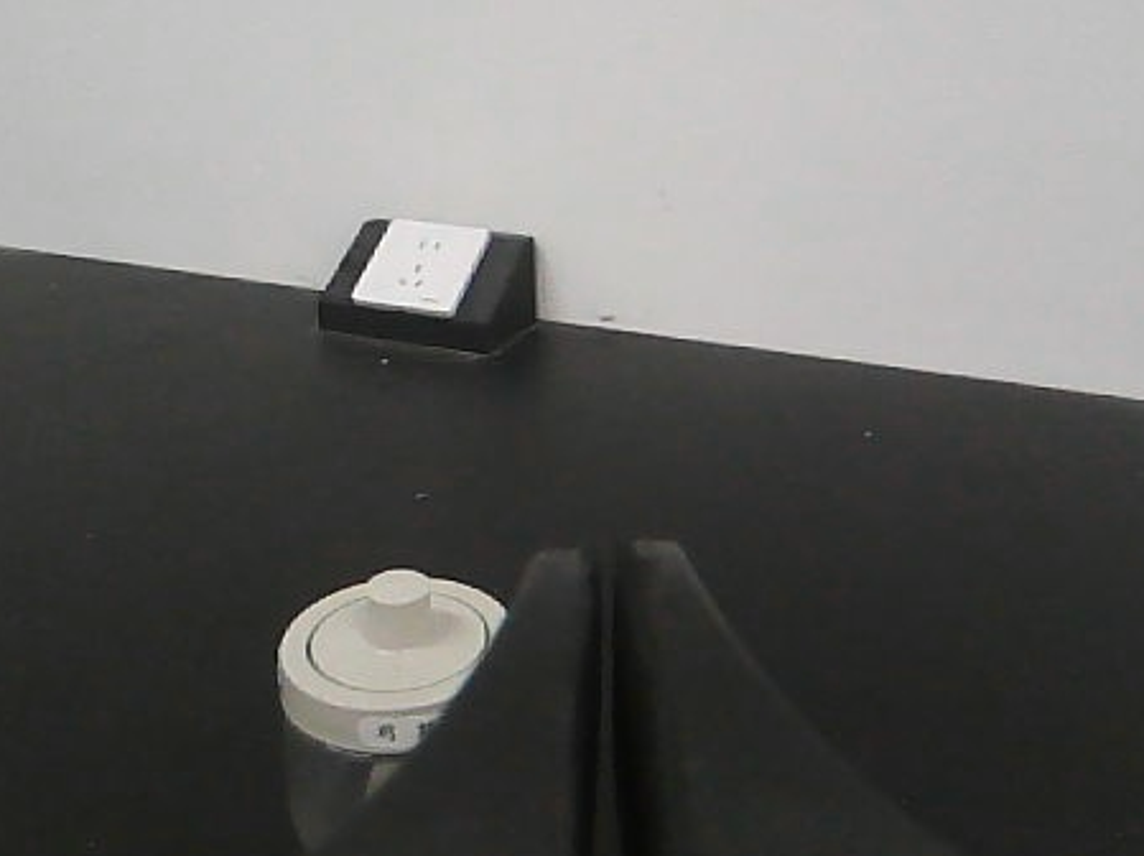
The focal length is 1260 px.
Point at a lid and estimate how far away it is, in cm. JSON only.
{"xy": [383, 650], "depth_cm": 43.0}
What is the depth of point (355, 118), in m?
1.011
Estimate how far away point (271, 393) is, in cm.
85.6
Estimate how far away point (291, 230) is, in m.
1.067
